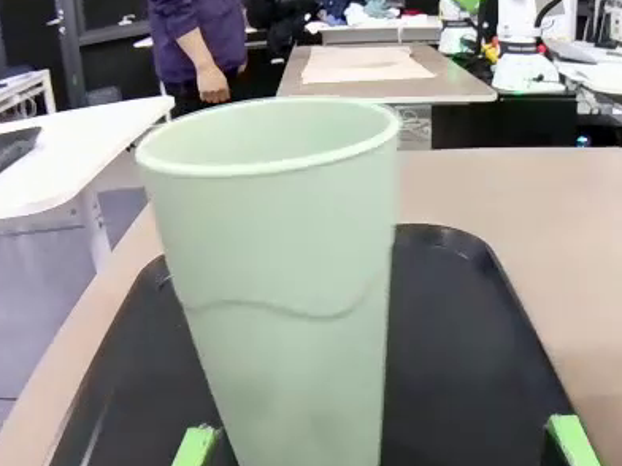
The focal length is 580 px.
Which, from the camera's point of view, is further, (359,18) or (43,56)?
(43,56)

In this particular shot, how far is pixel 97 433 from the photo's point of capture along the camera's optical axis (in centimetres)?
29.0

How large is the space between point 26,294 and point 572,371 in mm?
2375

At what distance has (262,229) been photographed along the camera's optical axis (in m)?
0.158

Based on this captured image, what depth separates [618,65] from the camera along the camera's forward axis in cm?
174.8

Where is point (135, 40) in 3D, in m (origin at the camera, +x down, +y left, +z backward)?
(-1.555, 1.435, -4.335)

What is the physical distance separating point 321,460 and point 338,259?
9.3 cm

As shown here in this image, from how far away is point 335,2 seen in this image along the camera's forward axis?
3.583 m

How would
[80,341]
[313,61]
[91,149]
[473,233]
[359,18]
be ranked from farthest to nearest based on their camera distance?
[359,18]
[313,61]
[91,149]
[473,233]
[80,341]

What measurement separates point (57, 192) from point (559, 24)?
3.235 meters

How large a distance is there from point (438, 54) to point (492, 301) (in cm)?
191.4

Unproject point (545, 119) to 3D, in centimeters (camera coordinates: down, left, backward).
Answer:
(-33.8, -66.5, -154.2)

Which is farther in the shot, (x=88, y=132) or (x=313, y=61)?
(x=313, y=61)

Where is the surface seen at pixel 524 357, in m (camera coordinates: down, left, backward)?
(0.071, -0.121, -0.307)

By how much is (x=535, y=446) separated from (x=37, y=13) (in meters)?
4.963

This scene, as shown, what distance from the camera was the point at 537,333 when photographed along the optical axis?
0.305 meters

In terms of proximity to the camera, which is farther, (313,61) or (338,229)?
(313,61)

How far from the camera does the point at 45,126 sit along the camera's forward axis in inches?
42.12

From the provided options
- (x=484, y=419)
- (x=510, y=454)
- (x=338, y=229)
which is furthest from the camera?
(x=484, y=419)

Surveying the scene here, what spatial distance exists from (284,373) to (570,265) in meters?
0.305

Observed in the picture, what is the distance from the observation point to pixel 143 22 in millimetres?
4276

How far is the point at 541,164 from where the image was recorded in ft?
2.030

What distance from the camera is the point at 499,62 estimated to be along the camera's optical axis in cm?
158.5
